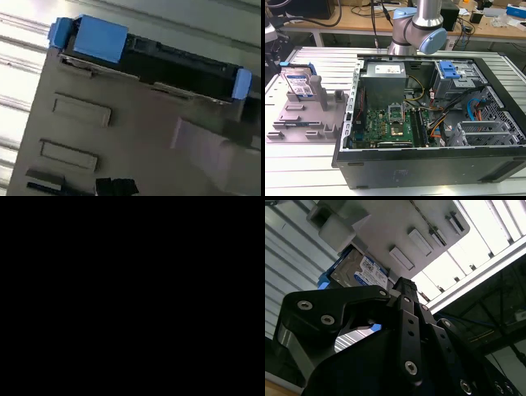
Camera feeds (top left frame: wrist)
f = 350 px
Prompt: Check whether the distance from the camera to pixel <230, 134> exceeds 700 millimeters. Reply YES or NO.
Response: NO

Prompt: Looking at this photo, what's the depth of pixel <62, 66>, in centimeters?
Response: roughly 29.7 centimeters

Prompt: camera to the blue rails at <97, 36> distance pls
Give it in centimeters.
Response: roughly 18.4 centimeters

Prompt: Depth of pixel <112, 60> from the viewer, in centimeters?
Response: roughly 18.5 centimeters

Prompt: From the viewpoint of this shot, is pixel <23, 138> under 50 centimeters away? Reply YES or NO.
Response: YES

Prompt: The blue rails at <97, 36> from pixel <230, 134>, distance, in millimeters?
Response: roughly 217 millimeters

